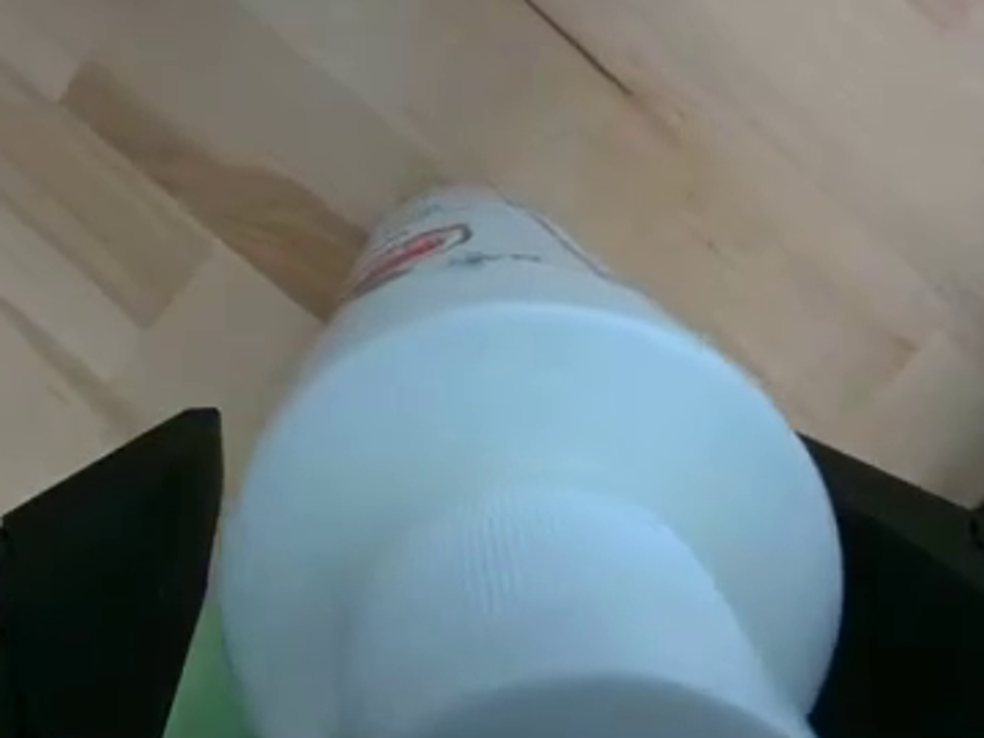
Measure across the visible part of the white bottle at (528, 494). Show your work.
True span ≈ 4.4 cm
Endpoints: (241, 494), (824, 494)
Span in the image = 824 − 241 = 583 px
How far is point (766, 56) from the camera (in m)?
0.188
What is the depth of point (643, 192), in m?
0.195
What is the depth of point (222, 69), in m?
0.194
